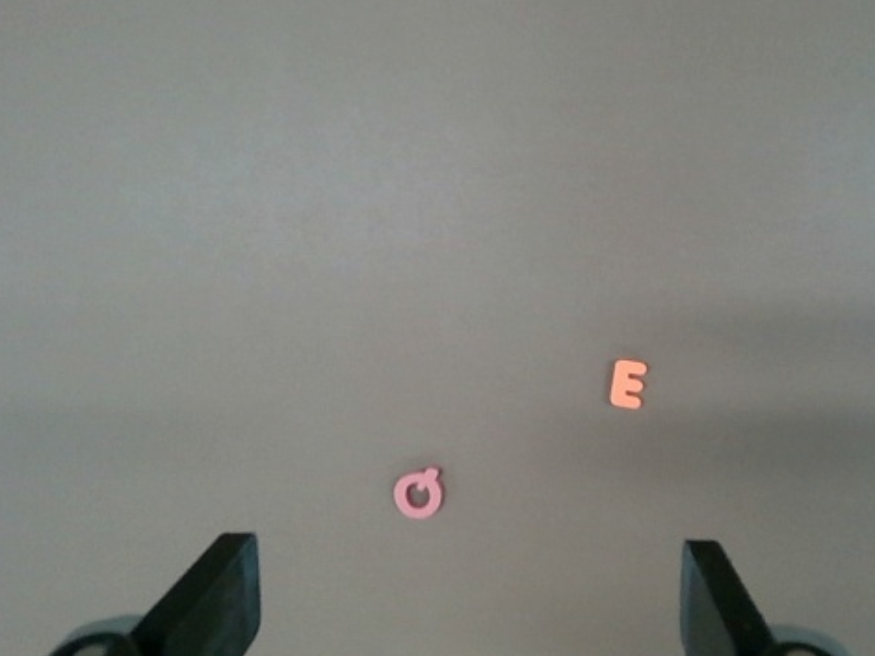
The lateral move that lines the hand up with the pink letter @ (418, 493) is 6 cm to the left.
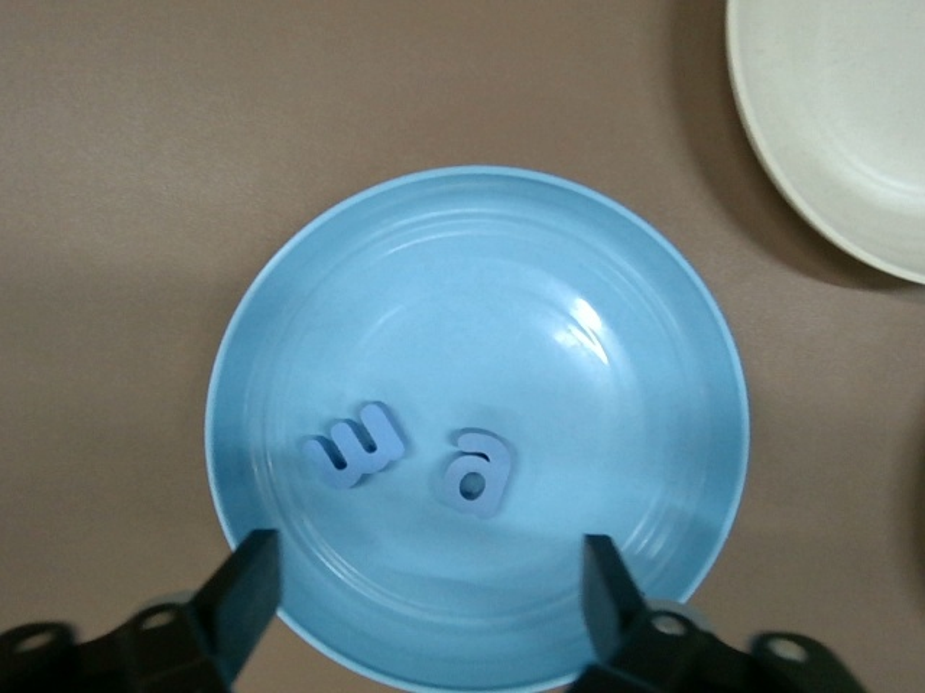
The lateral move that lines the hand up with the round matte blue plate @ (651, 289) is 8 cm to the right.
